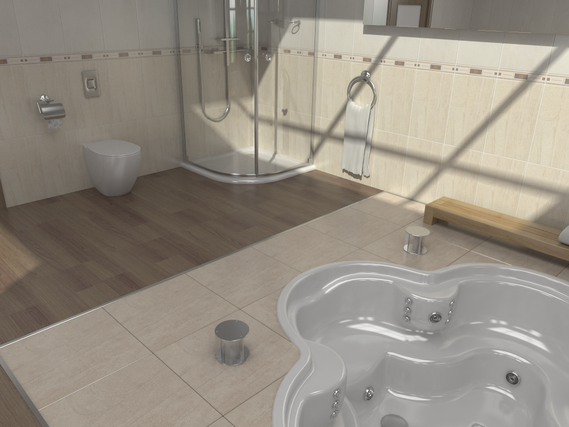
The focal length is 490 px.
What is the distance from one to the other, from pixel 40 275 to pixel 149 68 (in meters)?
2.10

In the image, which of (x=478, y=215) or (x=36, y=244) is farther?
(x=478, y=215)

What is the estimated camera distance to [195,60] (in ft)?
13.5

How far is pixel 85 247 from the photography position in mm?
3107

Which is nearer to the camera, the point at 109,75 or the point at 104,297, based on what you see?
the point at 104,297

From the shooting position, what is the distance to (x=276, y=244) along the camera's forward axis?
3.19 metres

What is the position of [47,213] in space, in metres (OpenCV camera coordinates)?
(-1.72, 0.00, 3.58)

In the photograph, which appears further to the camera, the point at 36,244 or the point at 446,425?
the point at 36,244

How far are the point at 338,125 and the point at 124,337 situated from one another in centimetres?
273

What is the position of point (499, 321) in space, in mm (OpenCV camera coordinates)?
(1307, 653, 2992)

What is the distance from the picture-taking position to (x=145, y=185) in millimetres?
4172

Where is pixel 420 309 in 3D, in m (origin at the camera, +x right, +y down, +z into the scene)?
(0.76, 0.54, 2.75)

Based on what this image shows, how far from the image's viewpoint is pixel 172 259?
9.78 ft

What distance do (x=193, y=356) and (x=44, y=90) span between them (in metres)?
2.50

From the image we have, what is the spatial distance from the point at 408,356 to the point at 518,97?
5.91ft

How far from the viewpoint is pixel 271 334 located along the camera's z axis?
7.60 feet

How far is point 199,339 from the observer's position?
2.27m

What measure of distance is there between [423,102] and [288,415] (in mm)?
2595

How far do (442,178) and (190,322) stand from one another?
2268 millimetres

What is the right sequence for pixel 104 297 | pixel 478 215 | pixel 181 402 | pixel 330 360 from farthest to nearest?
pixel 478 215 > pixel 104 297 > pixel 330 360 > pixel 181 402

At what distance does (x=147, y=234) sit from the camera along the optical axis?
3.29 metres

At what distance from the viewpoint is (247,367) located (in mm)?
2107

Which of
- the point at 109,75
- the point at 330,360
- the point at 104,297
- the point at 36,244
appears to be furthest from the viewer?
the point at 109,75
